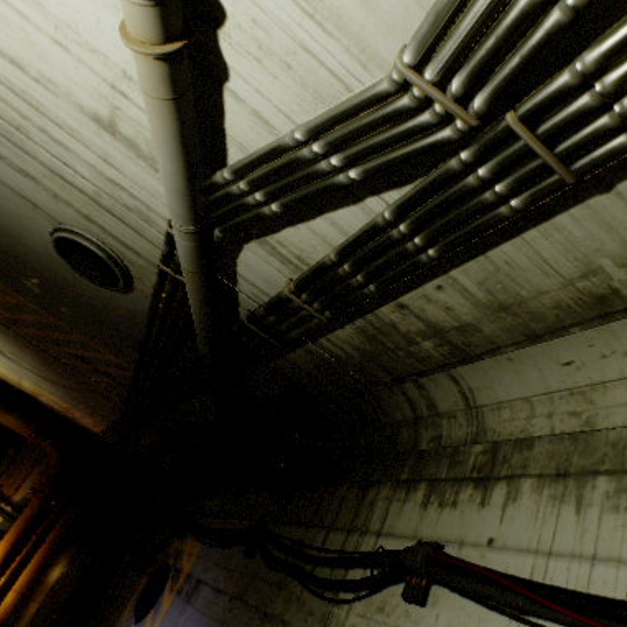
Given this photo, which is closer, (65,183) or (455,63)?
(455,63)

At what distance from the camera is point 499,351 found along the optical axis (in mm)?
3505

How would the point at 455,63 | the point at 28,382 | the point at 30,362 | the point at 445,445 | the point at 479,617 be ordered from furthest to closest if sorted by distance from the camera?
the point at 28,382 → the point at 30,362 → the point at 445,445 → the point at 479,617 → the point at 455,63

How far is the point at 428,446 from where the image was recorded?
169 inches

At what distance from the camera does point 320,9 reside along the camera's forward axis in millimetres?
2213

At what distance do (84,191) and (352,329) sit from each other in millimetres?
2394

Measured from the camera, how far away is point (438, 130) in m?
2.26

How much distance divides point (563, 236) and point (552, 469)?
144 centimetres

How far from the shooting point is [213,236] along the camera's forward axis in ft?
12.2

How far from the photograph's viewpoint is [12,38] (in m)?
3.23

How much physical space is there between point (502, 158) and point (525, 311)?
116 cm

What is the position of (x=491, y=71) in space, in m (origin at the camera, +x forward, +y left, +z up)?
(2.08, -0.71, 0.96)

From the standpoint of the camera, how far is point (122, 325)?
6.43m

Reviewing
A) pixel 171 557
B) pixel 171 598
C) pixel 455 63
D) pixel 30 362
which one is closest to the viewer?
pixel 455 63

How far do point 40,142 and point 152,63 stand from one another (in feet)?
6.46

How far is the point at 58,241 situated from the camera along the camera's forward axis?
5129 mm

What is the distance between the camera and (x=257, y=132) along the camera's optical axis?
2.93m

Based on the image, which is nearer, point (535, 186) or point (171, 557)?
point (535, 186)

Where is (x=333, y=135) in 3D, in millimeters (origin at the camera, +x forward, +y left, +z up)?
(2524, -101, 845)

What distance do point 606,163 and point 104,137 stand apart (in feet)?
9.96

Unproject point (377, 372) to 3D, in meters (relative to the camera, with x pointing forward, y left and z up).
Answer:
(4.52, -0.57, -0.51)

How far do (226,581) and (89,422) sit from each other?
8.56 m

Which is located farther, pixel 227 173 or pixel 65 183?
pixel 65 183
